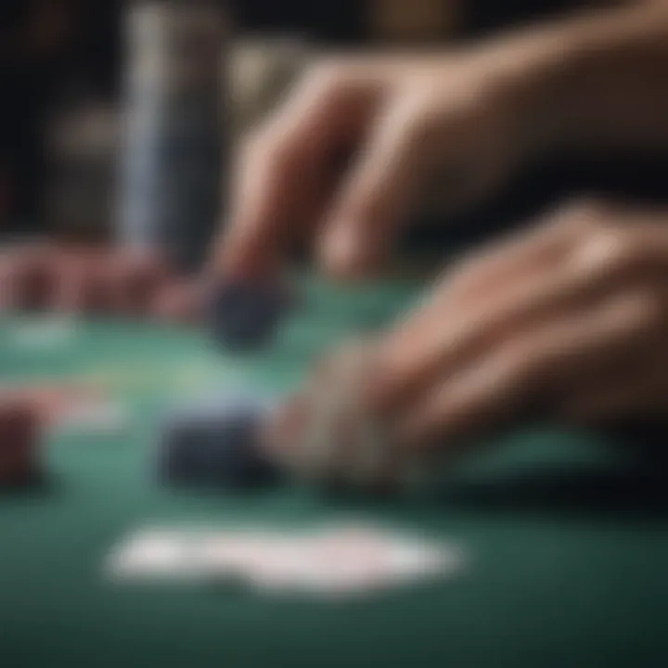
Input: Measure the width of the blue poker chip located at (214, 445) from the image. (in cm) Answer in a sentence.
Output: I'd say 3.7 cm.
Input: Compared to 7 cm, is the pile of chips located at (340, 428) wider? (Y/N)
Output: N
